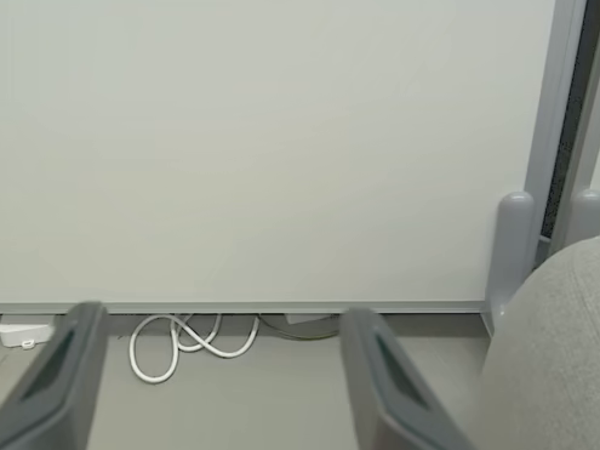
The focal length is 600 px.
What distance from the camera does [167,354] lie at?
2.891 feet

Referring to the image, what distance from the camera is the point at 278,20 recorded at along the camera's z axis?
2.182ft

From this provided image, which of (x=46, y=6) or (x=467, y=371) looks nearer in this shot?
(x=46, y=6)

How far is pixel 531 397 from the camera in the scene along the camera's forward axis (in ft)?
1.324

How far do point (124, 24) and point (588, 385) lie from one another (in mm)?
579

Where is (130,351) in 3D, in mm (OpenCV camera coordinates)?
(-266, 196, 890)

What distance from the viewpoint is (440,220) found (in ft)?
2.550

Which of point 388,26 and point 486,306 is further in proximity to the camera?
point 486,306

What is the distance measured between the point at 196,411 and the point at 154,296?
18.7cm

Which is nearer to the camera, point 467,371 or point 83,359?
point 83,359

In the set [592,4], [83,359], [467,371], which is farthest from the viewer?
[467,371]

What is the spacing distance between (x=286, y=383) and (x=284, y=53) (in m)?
0.434

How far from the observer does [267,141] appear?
734 mm

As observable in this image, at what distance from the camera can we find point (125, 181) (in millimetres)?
766

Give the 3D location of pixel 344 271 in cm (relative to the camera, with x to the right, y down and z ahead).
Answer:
(5.9, 6.3, 82.1)

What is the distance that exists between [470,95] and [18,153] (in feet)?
1.835

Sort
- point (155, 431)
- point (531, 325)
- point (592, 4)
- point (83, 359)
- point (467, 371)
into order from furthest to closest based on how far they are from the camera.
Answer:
point (467, 371) > point (155, 431) > point (592, 4) > point (531, 325) > point (83, 359)

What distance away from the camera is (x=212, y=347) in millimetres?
890

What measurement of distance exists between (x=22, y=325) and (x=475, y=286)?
2.277ft

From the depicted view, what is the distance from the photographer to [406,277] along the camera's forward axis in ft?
2.694

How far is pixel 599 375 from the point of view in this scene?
14.01 inches

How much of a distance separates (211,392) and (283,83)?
1.391 feet

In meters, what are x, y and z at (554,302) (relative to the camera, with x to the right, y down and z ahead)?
(0.178, 0.055, 0.435)
